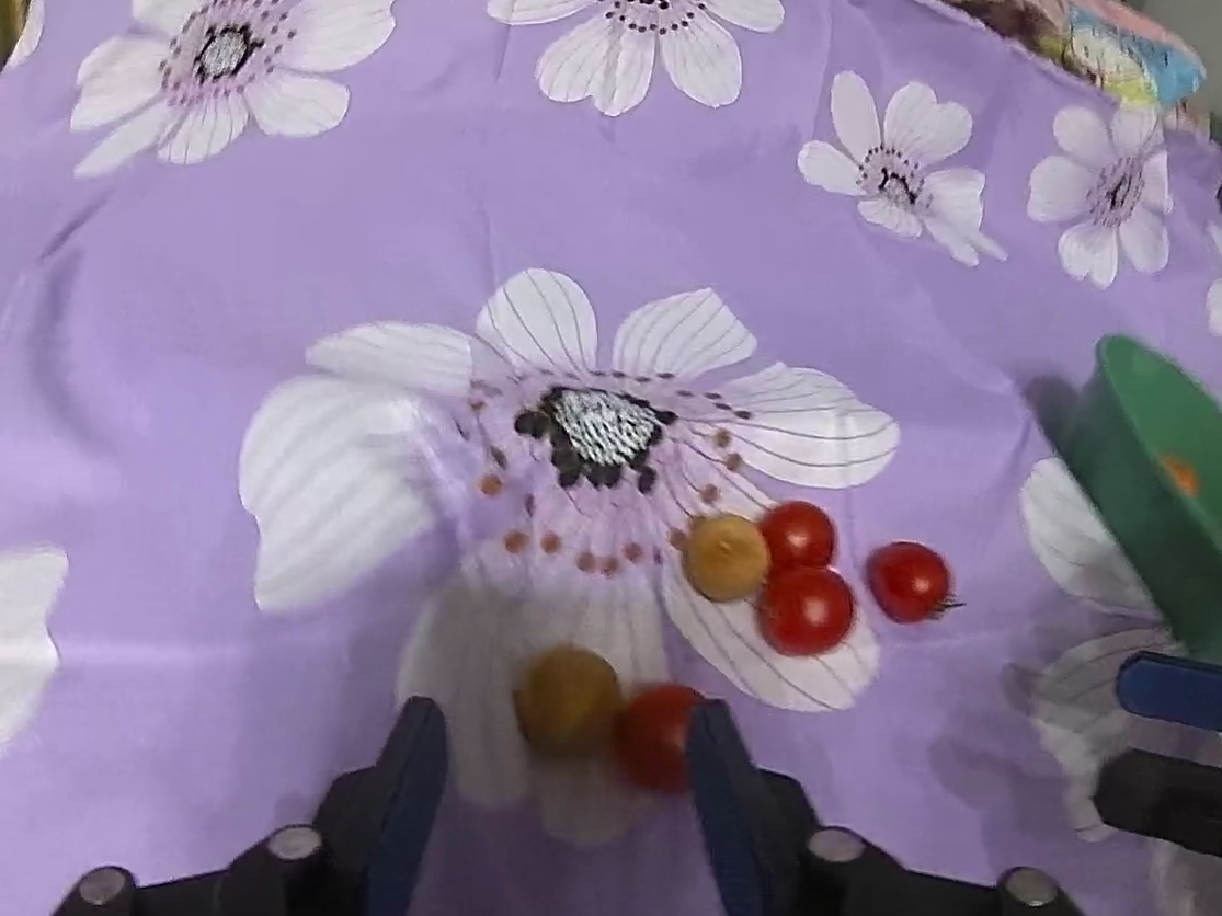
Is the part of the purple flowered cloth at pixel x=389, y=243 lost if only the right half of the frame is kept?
Yes.

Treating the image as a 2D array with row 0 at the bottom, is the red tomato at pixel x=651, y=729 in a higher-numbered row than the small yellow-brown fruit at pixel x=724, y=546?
No.

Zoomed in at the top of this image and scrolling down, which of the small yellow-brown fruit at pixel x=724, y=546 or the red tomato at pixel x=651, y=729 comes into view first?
The small yellow-brown fruit.

